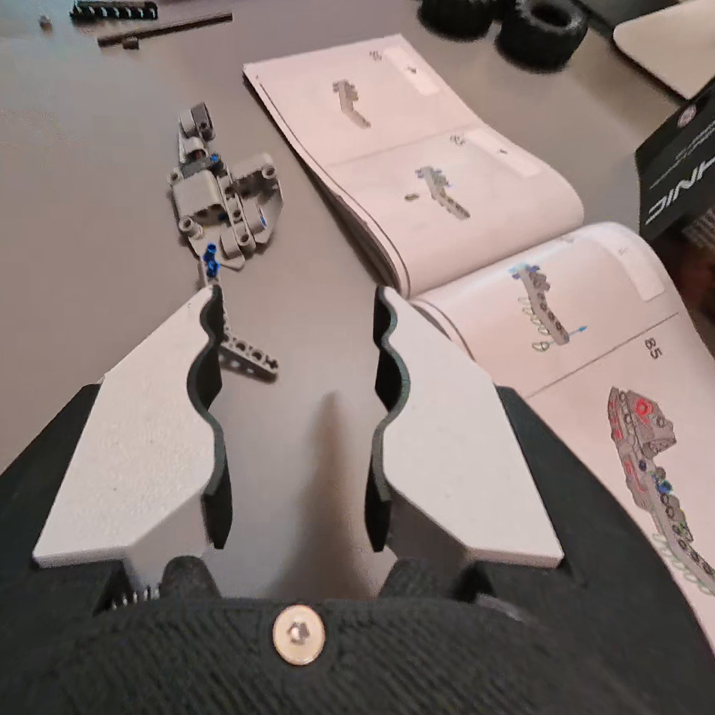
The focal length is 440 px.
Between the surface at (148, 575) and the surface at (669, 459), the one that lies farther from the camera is the surface at (669, 459).
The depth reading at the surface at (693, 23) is 390 mm.
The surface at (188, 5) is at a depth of 288 mm.
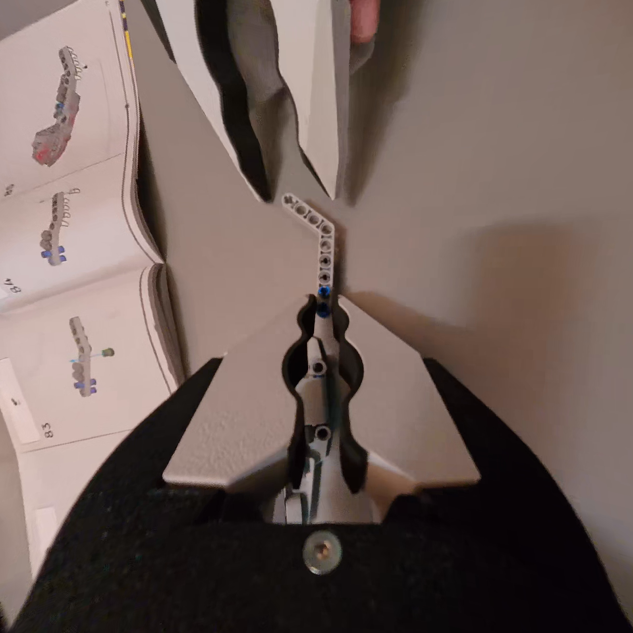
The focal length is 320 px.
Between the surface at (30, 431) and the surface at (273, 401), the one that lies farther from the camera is the surface at (30, 431).
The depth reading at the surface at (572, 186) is 145 mm.
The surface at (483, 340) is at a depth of 148 mm.
